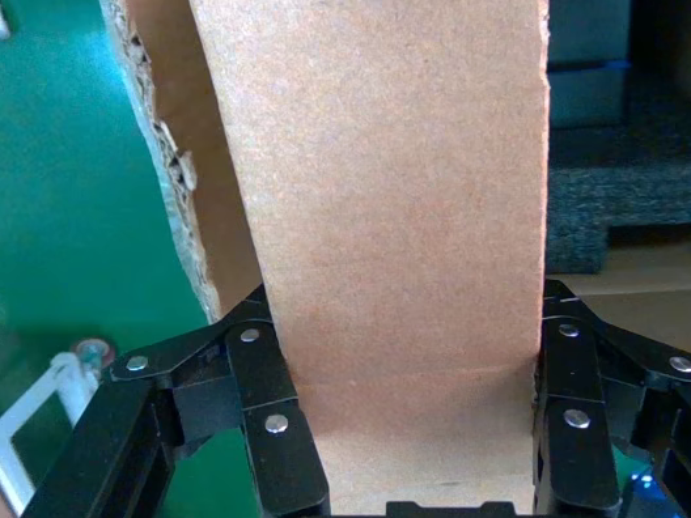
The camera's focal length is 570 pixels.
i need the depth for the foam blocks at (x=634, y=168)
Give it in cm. Roughly 33.9 centimetres
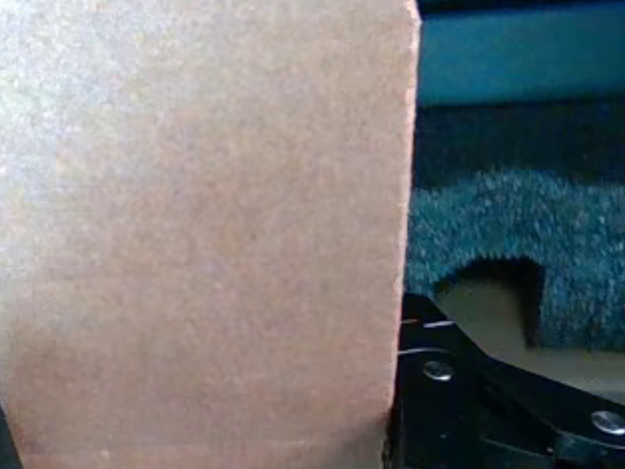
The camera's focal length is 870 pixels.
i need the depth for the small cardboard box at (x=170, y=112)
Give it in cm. Roughly 9.9 centimetres
